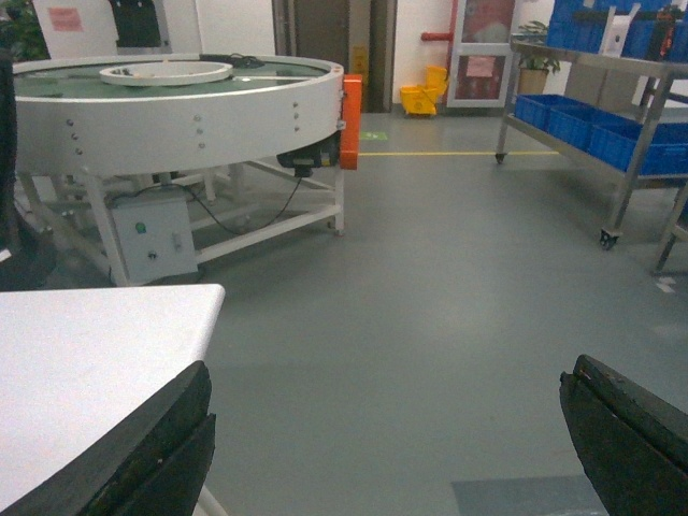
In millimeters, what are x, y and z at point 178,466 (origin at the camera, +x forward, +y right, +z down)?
(84, -34, 38)

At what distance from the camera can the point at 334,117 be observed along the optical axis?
6.396 ft

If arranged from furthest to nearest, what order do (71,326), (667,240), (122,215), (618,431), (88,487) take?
(667,240), (122,215), (71,326), (618,431), (88,487)

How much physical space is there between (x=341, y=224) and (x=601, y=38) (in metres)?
1.85

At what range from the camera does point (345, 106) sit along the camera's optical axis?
79.86 inches

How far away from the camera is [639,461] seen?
7.9 cm

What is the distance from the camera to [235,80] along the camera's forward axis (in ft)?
6.79

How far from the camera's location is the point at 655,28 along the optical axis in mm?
2045

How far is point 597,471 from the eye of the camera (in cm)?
9.3

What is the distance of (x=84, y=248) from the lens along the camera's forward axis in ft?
6.30

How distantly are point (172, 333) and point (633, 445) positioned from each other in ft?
1.63

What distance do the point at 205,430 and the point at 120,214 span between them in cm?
168.1

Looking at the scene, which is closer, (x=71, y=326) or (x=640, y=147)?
(x=71, y=326)

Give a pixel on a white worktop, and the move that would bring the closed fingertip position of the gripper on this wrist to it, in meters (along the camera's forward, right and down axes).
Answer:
(87, 367), offset (0.356, -0.290, 0.081)

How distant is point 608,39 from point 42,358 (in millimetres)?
2911

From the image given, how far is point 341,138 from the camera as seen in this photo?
6.725 feet

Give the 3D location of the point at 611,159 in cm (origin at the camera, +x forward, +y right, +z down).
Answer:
(232.7, 138.9, -59.3)

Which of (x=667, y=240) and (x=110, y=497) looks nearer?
(x=110, y=497)
